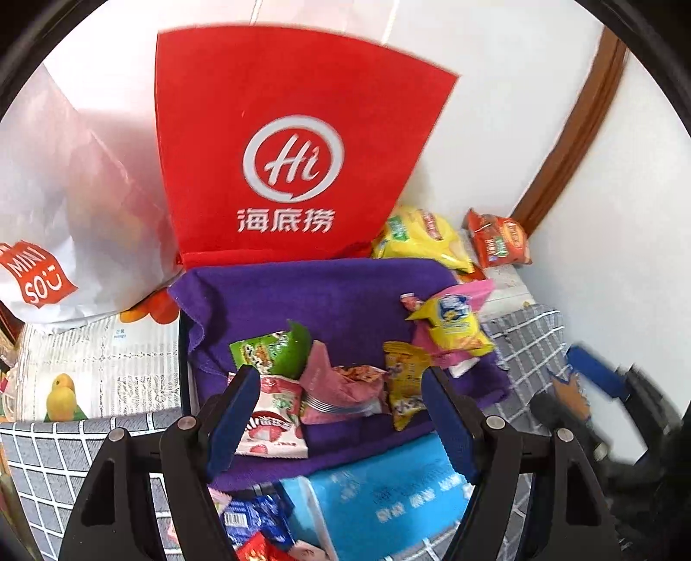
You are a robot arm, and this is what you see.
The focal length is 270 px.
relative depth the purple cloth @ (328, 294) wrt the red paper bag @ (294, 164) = 11 cm
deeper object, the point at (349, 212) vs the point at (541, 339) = the point at (541, 339)
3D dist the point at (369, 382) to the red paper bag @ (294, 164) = 19 cm
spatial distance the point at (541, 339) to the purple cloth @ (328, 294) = 39 cm
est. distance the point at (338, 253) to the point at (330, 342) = 10 cm
